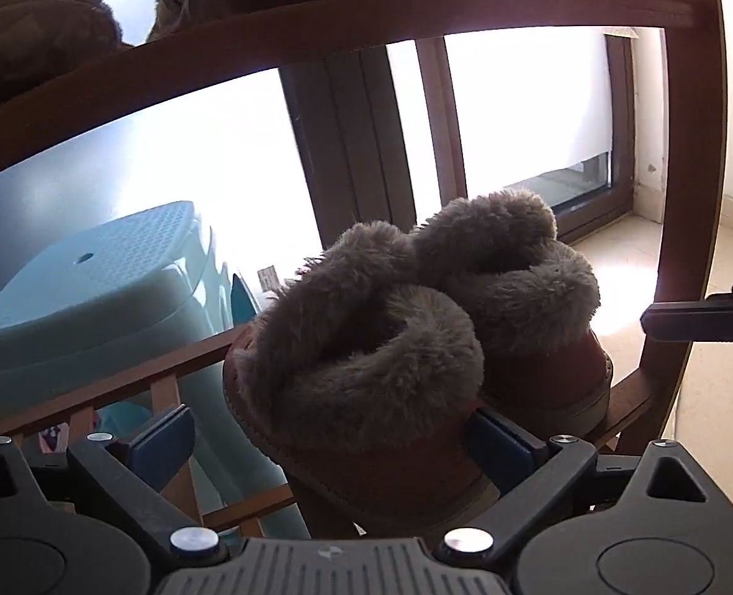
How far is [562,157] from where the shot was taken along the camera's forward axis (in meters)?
1.190

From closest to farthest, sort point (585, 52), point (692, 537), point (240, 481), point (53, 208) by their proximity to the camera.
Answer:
point (692, 537) < point (240, 481) < point (53, 208) < point (585, 52)

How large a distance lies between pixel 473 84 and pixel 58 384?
98.6 cm

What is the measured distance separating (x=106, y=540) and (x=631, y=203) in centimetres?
160.0

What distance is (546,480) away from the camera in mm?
80

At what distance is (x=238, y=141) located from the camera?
0.802 meters

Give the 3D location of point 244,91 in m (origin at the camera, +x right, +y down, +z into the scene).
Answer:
(-0.217, -0.376, 0.767)

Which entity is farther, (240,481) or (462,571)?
(240,481)

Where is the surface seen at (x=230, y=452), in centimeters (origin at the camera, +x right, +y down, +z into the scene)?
(-14.5, 16.8, 46.8)

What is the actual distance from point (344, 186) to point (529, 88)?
0.576m

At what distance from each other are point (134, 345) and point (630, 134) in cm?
144.7

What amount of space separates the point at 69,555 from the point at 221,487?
0.481 metres

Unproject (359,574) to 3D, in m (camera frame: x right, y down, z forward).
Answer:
(0.000, 0.036, 0.053)

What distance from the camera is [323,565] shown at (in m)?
0.055

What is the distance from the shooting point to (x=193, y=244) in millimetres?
513

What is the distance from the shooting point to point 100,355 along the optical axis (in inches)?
15.35

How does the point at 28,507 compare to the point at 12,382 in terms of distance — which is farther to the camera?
the point at 12,382

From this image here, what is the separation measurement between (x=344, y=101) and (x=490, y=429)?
0.802 metres

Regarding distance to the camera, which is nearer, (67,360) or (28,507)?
(28,507)

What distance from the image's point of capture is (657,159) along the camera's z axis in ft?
3.898

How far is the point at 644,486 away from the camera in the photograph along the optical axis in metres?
0.070

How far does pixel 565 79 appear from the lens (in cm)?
107.8

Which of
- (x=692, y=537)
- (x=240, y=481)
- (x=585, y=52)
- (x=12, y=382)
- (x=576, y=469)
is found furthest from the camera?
(x=585, y=52)
